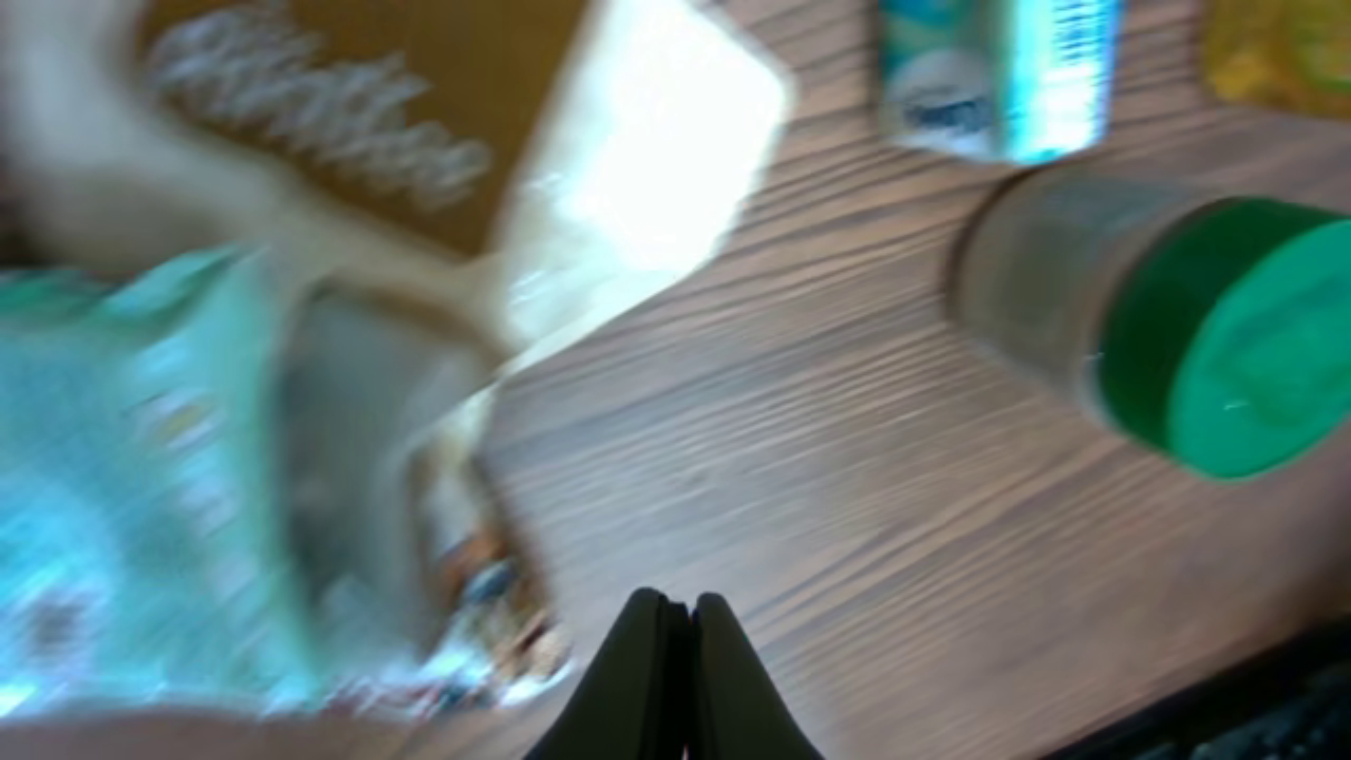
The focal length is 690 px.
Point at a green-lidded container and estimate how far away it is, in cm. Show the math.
Location: (1151, 288)
Opposite edges: (1135, 440), (1179, 186)
Size in the image = √((1179 − 1135)² + (440 − 186)²) = 258 px
True size ≈ 6.5 cm
Distance = focal length × true size / size in the image = 690 × 6.5 / 258 = 17.4 cm
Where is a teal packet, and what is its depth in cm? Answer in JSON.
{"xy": [997, 64], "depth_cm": 14.9}
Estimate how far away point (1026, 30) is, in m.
0.141
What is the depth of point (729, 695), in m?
0.064
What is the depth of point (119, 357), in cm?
13.9
